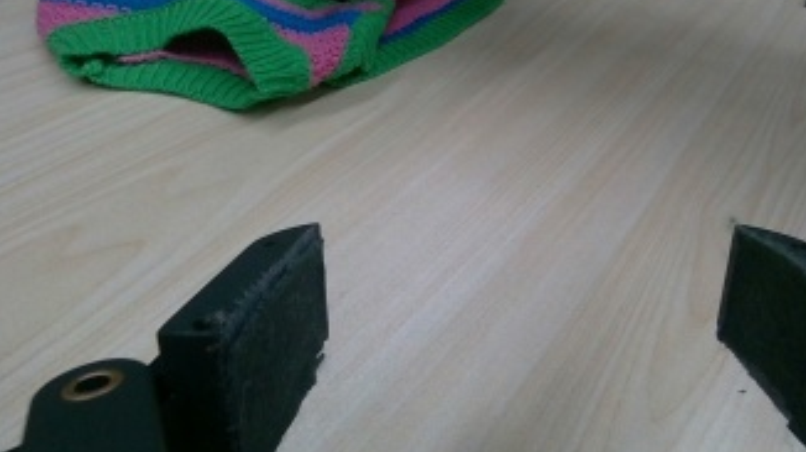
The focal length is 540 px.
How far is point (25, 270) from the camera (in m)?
0.17
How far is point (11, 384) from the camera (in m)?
0.15
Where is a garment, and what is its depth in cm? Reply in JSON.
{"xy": [260, 11], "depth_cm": 23.7}
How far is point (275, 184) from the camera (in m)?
0.21
